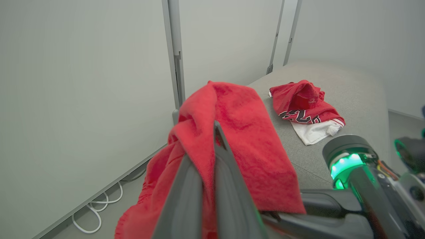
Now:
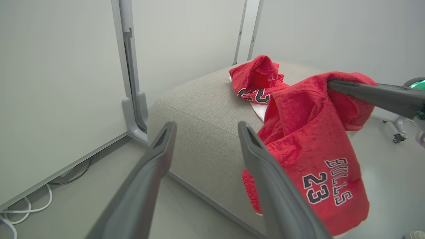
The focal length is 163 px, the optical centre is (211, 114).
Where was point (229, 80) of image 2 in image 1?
[269, 96]
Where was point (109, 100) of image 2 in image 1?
[163, 113]
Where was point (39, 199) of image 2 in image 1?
[113, 192]
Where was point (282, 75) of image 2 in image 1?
[323, 93]
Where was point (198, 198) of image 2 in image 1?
hidden
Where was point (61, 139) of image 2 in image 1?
[129, 147]
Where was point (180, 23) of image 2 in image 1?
[220, 37]
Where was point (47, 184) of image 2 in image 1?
[119, 181]
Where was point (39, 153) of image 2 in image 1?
[114, 158]
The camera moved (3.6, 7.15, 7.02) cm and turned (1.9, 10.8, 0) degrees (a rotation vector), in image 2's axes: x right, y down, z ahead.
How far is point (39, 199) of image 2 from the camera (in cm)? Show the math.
Match in image 1: (113, 192)
Lens distortion: too large to triangulate
Estimated depth ≈ 50.3 cm
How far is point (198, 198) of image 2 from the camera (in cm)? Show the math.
Match in image 1: hidden, so can't triangulate
Estimated depth ≈ 57.7 cm
